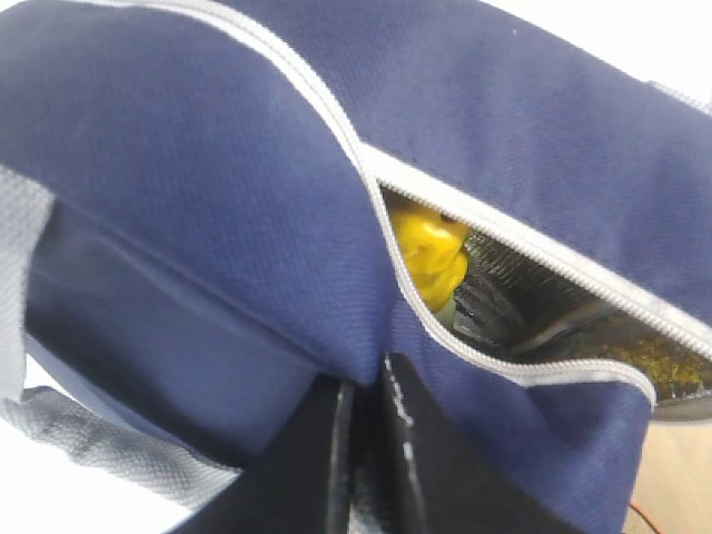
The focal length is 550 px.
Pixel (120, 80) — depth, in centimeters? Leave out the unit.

9.2

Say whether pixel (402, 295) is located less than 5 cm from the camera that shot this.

no

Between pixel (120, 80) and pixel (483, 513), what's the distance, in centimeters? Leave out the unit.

8.5

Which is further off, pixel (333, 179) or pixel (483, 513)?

pixel (333, 179)

